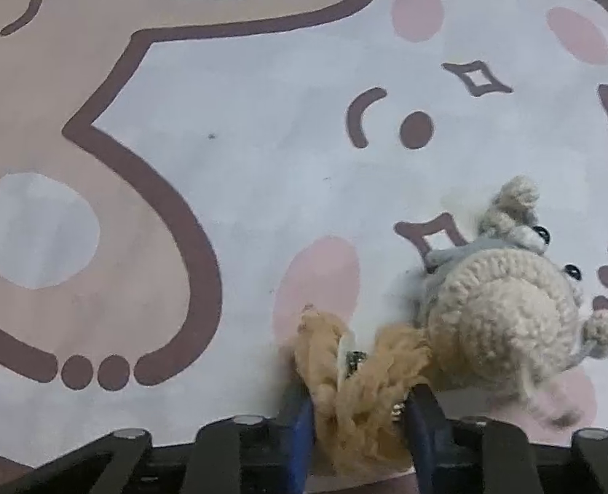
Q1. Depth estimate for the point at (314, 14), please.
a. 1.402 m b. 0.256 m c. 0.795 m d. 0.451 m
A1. b

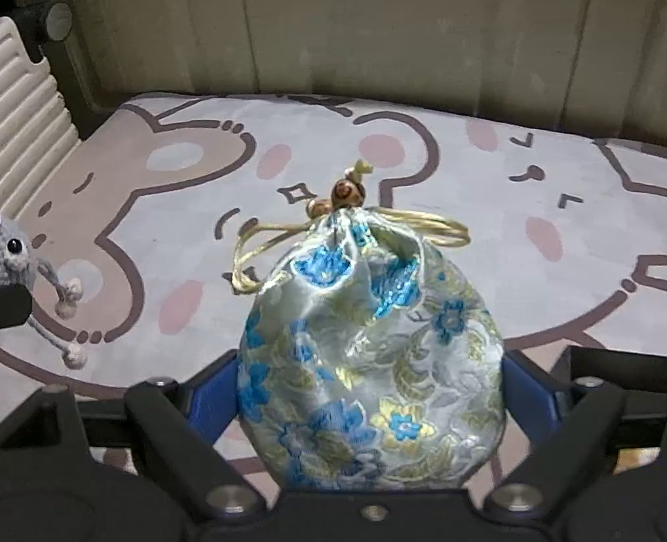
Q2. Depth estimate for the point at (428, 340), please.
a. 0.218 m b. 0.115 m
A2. b

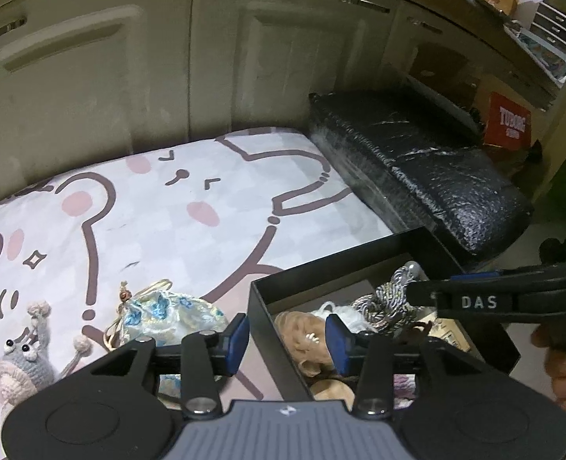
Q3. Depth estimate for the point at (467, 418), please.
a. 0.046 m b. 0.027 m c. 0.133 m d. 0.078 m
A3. a

